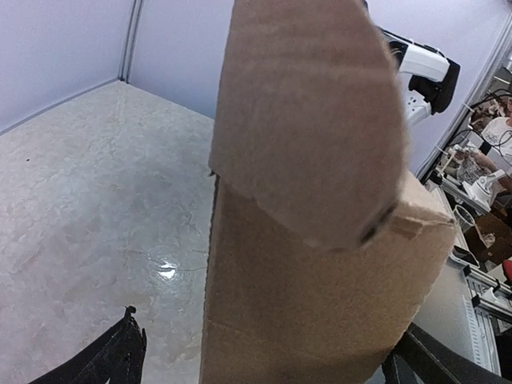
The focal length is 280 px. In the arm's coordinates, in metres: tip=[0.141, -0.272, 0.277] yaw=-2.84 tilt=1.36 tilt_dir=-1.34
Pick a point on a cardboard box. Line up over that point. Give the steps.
Cardboard box: at (301, 310)
Going straight down, the gripper lands at: (260, 332)
Gap right in the image ~ 0.000 m
Gap up in the image ~ -0.007 m, after correcting for the viewing angle (in raw pixels, the point is above the landing spot)
Image right, in the arm's axes = (cos(yaw), sin(yaw)) = (cos(-2.84), sin(-2.84)) = (-0.955, -0.297)
Image up, in the arm's axes = (-sin(yaw), cos(yaw)) = (0.297, -0.955)
Move = gap right * image right + gap up * image up = 0.000 * (-0.955, -0.297) + (-0.007) * (0.297, -0.955) = (-0.002, 0.007) m
New position = tip + move = (0.141, -0.272) + (-0.002, 0.007) = (0.139, -0.265) m
Distance to move = sqrt((-0.002)**2 + 0.007**2) = 0.007 m
Lined up before the move (within 0.02 m)? 0.007 < 0.02, so yes
